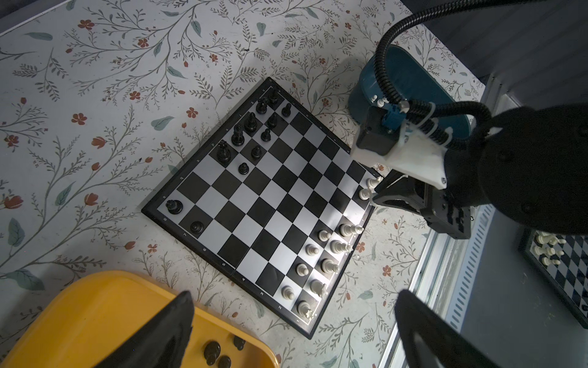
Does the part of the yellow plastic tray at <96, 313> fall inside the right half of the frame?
no
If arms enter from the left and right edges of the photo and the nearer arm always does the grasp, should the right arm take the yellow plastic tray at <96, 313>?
no
